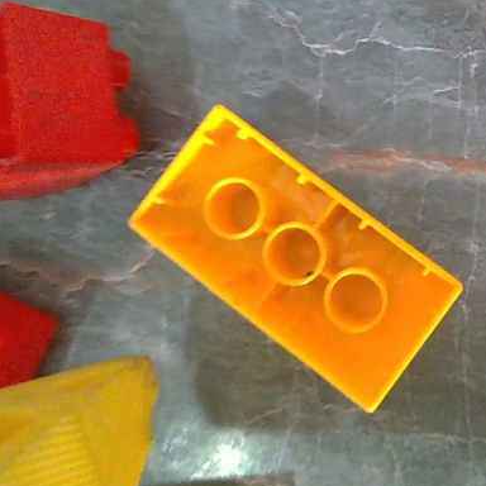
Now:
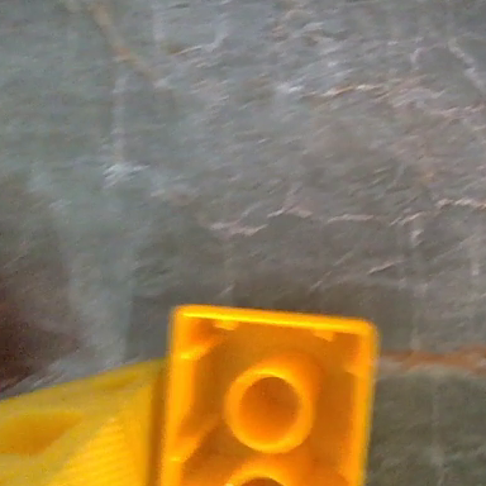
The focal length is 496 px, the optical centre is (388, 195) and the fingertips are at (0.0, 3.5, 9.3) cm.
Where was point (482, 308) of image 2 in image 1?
out of view
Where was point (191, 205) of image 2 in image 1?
[296, 28]
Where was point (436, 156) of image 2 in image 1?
out of view
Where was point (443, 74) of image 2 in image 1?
out of view
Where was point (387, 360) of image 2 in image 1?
[441, 164]
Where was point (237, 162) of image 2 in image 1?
out of view
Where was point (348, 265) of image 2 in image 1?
[417, 85]
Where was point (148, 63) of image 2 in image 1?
out of view
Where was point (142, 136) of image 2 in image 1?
out of view
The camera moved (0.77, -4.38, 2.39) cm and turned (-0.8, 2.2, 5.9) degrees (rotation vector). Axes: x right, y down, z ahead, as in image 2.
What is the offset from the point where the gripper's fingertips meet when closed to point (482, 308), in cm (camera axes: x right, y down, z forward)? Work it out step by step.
Match in image 1: out of view, so can't triangulate
Depth by eye: about 10.0 cm
Right of the camera = (x - centre x) * depth / focal length = (482 - 388) * 10.0 / 496 = 1.9 cm
Down from the camera = (y - centre y) * depth / focal length = (308 - 195) * 10.0 / 496 = 2.3 cm
From the fingertips = (right, down, depth) - fingertips = (1.9, 2.3, 10.0) - (0.0, 3.5, 9.3) = (1.9, -1.2, 0.7) cm
Between the fingers? maybe
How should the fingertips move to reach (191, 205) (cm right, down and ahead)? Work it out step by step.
Match in image 1: (296, 28)
Lens distortion: small
Without the rotation = (296, 28) rotated by (0.8, -2.2, -5.9) degrees = (258, 30)
Parallax in y = 30 - 205 = -175 px
Pixels from centre = 30 - 195 = -165 px
Depth = (focal length * move down - pixels from centre * move ahead) / parallax = (496 * (-4.38) - (-165) * 2.39) / (-175) = (-2172.48 - (-394.35)) / (-175) = -1778.13 / (-175) = 10.2 cm
Right of the camera = (x - centre x) * depth / focal length = (191 - 388) * 10.2 / 496 = -4.1 cm
Down from the camera = (y - centre y) * depth / focal length = (205 - 195) * 10.2 / 496 = 0.2 cm
From the fingertips = (right, down, depth) - fingertips = (-4.1, 0.2, 10.2) - (0.0, 3.5, 9.3) = (-4.1, -3.3, 0.9) cm
Between the fingers? no
